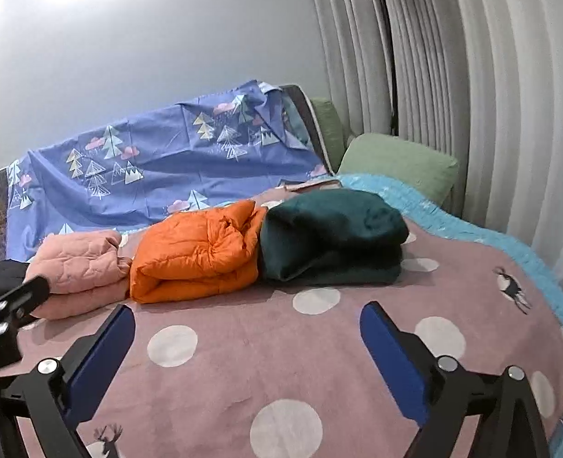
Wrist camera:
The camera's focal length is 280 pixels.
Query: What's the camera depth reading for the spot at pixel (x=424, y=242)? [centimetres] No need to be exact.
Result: 46 centimetres
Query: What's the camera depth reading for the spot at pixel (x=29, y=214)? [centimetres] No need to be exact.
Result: 86 centimetres
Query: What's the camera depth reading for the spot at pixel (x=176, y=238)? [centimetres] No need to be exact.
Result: 45 centimetres
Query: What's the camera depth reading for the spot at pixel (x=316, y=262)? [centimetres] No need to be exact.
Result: 40 centimetres
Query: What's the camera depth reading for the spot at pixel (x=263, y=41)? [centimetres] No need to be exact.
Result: 124 centimetres
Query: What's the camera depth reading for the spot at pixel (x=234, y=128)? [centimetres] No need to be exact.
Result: 113 centimetres
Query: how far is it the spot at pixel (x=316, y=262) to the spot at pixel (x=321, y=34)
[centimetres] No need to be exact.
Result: 150 centimetres
